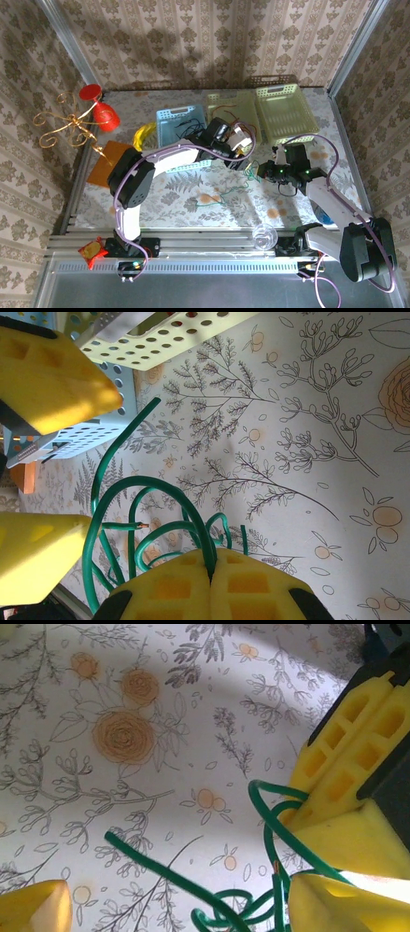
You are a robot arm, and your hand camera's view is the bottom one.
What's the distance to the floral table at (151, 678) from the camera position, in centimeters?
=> It's roughly 25.1 centimeters from the lens.
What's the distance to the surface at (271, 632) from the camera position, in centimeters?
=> It's roughly 31.9 centimeters from the lens.
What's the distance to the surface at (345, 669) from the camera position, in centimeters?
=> It's roughly 34.2 centimeters from the lens.
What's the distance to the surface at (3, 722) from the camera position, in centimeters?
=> It's roughly 19.8 centimeters from the lens.
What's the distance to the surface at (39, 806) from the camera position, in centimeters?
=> It's roughly 19.1 centimeters from the lens.
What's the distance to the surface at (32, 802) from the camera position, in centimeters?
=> It's roughly 19.1 centimeters from the lens.
